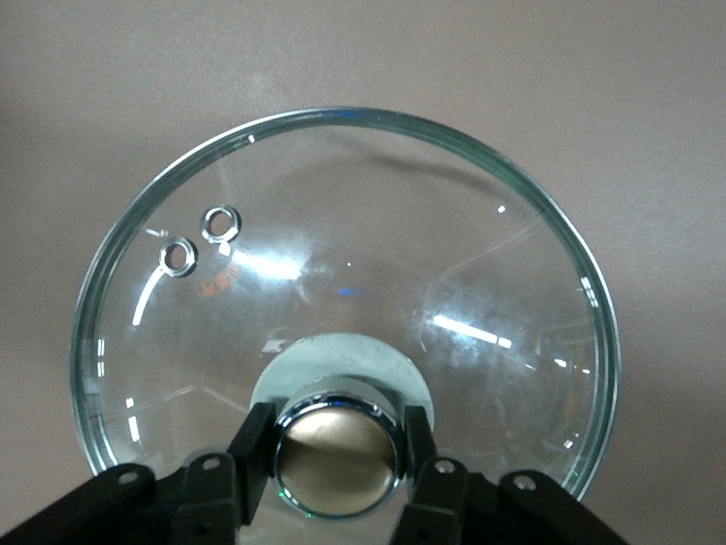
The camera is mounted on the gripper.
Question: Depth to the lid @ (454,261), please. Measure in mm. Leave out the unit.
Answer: 231

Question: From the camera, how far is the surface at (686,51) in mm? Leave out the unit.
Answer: 227

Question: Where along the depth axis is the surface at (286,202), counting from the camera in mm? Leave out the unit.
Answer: 225

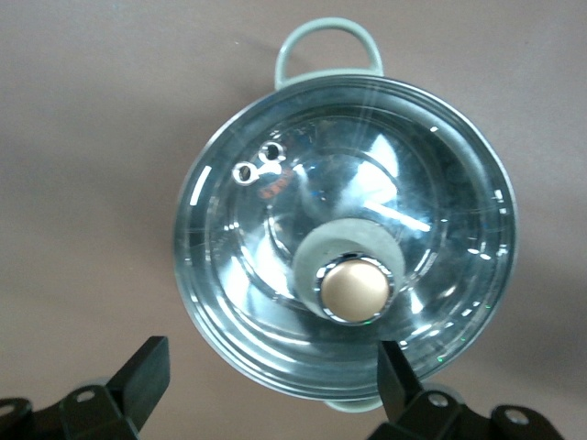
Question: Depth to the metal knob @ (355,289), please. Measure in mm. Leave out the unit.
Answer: 190

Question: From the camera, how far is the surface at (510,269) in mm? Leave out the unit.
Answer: 249

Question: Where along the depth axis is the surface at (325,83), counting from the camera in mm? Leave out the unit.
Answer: 223

